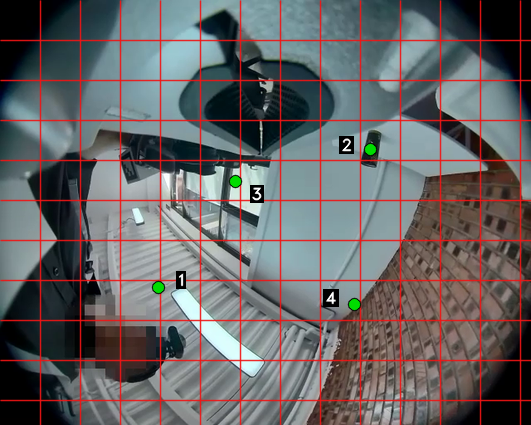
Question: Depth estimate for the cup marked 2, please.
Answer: 0.44 m

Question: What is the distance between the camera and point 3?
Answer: 2.00 m

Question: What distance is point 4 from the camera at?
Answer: 1.00 m

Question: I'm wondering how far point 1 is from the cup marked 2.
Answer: 2.81 m

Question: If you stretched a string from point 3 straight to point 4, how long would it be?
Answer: 2.31 m

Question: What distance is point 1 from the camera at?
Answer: 1.48 m

